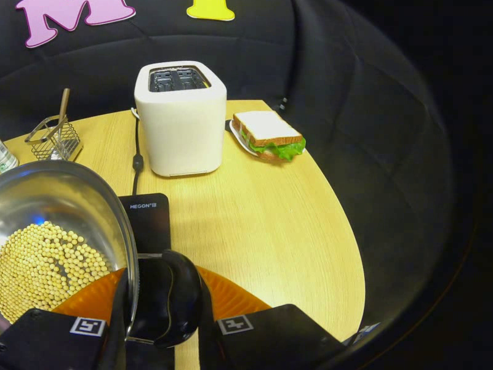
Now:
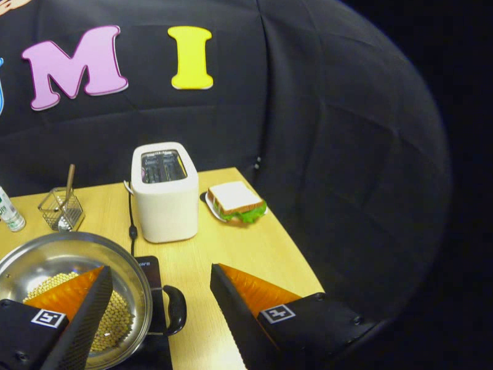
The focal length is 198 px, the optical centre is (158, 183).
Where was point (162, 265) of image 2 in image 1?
[173, 206]
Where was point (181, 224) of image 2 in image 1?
[200, 152]
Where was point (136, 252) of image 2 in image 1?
[140, 189]
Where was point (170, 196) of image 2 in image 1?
[186, 113]
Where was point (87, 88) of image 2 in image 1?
[88, 20]
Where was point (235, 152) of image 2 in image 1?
[260, 86]
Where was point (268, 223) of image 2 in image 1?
[305, 165]
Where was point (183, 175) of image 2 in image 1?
[205, 86]
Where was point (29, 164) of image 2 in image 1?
[26, 104]
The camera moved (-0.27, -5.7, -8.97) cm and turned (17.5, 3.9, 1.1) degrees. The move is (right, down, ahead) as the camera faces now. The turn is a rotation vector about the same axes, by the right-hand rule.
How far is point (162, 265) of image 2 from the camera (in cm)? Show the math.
Match in image 1: (173, 206)
Lens distortion: too large to triangulate
Estimated depth ≈ 36.3 cm
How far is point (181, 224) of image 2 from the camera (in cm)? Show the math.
Match in image 1: (200, 152)
Lens distortion: too large to triangulate
Estimated depth ≈ 37.8 cm
